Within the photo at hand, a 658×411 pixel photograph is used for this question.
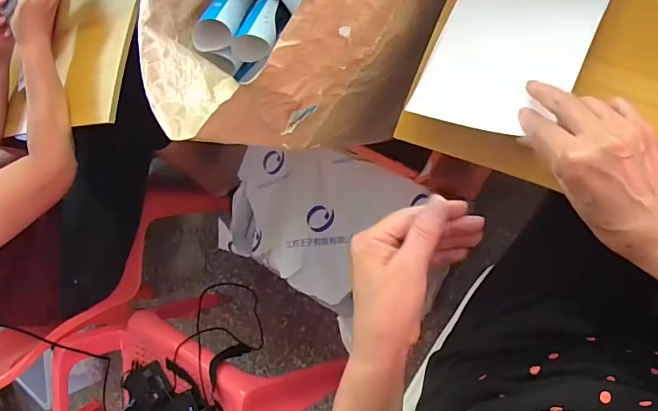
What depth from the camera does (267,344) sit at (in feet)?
3.878

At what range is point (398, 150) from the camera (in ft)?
2.264

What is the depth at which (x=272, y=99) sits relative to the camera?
0.427 meters

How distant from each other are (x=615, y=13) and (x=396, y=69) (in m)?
0.240

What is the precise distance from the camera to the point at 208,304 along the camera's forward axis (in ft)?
4.209

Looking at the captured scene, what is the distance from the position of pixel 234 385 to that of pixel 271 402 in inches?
2.95

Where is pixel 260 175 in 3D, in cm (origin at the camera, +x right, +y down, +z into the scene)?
(-13.3, -5.8, 94.4)

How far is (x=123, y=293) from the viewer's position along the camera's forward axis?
96.7 cm

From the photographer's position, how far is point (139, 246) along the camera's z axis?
103.9 centimetres

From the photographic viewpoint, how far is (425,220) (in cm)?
34.8

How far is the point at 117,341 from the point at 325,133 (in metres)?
0.756

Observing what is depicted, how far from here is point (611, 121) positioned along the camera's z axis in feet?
0.876

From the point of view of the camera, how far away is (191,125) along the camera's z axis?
486 millimetres

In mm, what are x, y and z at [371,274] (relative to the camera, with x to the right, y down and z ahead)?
(30, 49, 350)

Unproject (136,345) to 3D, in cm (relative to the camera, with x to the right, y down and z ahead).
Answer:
(-43.5, 27.1, 98.7)
